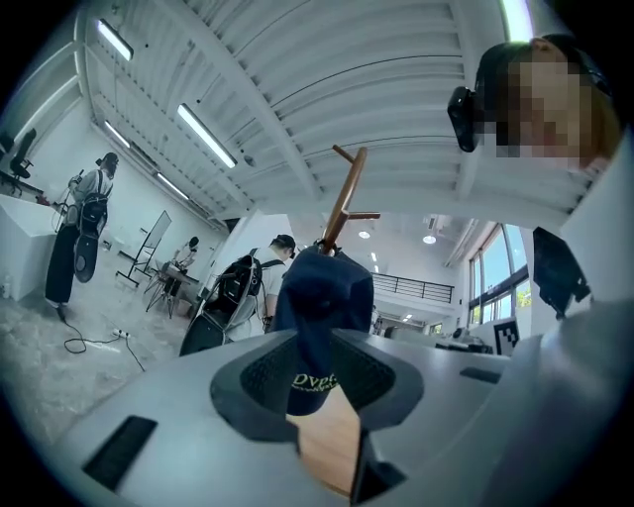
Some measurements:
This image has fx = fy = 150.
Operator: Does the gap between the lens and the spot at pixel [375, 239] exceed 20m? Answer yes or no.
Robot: no
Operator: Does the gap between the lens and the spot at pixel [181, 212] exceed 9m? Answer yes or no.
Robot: no
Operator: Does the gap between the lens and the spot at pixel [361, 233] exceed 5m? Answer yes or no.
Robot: yes
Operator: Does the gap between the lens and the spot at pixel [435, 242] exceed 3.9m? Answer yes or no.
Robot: yes
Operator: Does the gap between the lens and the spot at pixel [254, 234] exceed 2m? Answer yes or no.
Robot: yes
